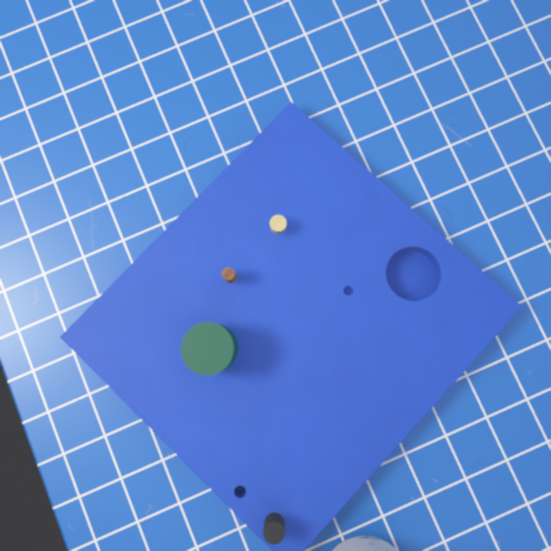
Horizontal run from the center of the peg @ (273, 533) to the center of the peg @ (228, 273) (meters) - 0.14 meters
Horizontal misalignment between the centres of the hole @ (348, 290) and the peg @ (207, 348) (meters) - 0.09 meters
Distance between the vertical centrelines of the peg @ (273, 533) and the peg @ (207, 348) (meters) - 0.10 meters
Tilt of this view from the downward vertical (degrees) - 7°
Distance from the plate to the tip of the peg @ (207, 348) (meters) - 0.03 meters
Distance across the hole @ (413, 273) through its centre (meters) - 0.03 meters
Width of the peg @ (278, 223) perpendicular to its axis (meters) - 0.01 meters
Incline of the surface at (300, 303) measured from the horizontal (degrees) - 0°
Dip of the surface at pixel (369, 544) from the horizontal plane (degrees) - 90°
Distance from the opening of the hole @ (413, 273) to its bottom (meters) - 0.01 meters
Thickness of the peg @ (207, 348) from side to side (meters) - 0.03 meters
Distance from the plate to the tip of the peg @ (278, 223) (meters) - 0.01 meters
